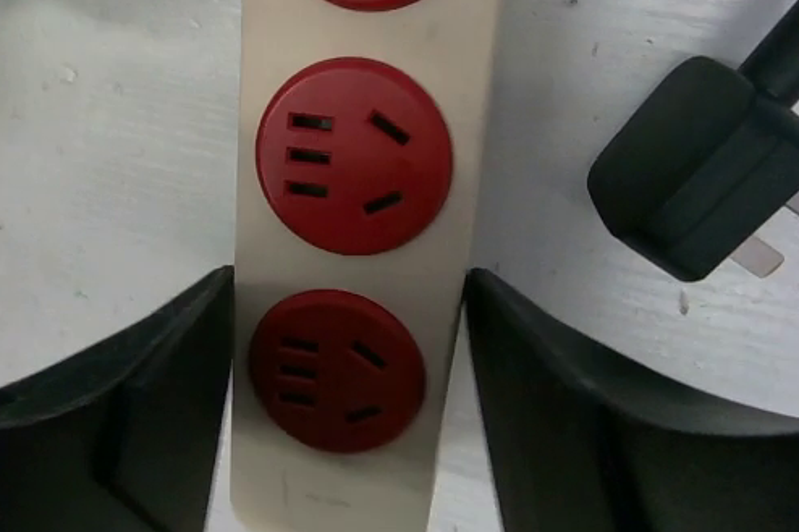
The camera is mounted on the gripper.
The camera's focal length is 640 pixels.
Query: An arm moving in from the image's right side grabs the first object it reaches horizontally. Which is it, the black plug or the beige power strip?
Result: the black plug
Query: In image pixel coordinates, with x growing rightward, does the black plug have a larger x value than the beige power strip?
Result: yes
